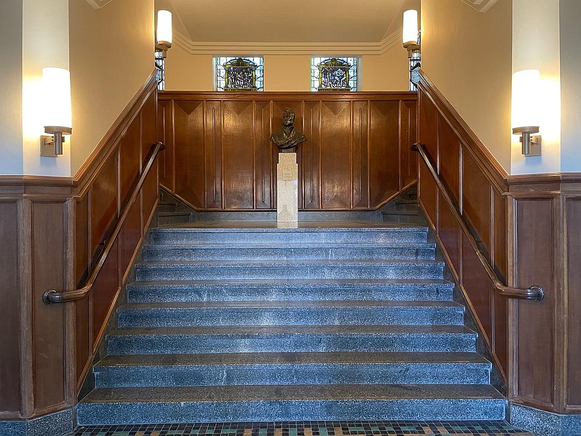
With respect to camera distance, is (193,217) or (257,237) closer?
(257,237)

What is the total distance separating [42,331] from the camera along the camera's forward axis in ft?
8.48

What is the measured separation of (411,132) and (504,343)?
4.45m

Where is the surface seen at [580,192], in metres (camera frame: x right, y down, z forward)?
(1.66, -0.14, 2.54)

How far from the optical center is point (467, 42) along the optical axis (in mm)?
3502

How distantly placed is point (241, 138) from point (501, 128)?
4322 mm

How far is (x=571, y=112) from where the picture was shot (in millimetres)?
2582

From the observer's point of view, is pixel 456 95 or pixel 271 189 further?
pixel 271 189

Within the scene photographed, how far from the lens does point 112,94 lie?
3412 mm

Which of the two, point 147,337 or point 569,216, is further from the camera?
point 147,337

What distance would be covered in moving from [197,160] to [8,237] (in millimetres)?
4233

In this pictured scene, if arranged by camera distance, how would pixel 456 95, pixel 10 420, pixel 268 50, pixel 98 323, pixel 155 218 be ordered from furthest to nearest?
pixel 268 50
pixel 155 218
pixel 456 95
pixel 98 323
pixel 10 420

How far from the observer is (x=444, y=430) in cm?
261

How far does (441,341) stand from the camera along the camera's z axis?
3.21 metres

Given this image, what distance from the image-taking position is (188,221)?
6.19m

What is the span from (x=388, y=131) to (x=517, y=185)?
13.5ft

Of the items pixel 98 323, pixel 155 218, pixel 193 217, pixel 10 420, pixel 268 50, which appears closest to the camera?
pixel 10 420

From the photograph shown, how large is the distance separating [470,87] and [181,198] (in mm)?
4264

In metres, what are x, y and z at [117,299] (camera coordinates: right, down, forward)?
(-1.32, 0.62, 3.39)

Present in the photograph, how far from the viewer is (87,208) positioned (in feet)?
9.62

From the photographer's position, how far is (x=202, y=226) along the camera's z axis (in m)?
4.71

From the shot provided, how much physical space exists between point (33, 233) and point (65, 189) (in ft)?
1.03

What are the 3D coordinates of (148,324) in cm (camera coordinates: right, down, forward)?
(-108, 81, 338)
